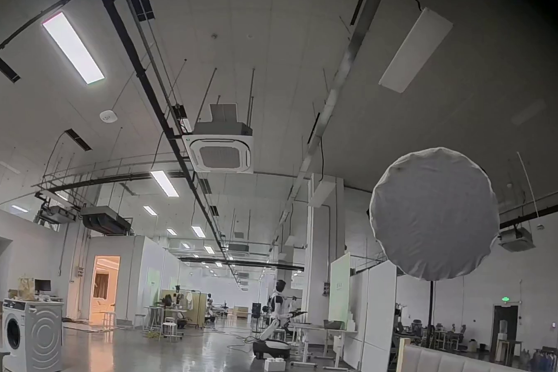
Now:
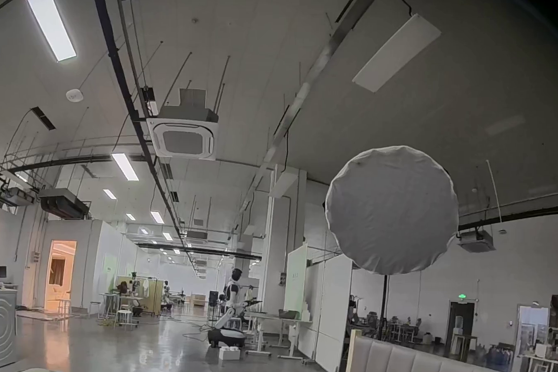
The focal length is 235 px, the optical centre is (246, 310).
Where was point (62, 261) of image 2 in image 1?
[105, 275]
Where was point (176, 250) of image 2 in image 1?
[218, 263]
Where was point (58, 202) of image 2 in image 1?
[100, 219]
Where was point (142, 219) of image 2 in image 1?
[183, 233]
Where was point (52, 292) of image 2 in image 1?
[97, 305]
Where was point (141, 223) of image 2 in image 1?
[182, 238]
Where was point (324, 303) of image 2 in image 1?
[368, 312]
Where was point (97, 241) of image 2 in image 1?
[140, 256]
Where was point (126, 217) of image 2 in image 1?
[167, 232]
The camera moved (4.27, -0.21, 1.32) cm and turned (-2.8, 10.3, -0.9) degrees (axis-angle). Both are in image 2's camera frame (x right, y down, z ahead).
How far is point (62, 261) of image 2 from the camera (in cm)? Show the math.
Match in image 1: (105, 275)
Lens distortion: too large to triangulate
Depth ≈ 594.1 cm
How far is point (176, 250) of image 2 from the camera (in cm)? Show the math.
Match in image 1: (218, 263)
Lens distortion: small
Without the rotation = (218, 263) rotated by (2.8, -10.3, 0.9) degrees = (174, 248)
Parallax in x = 174 − 176 = -2 px, too small to triangulate
Depth ≈ 742.5 cm
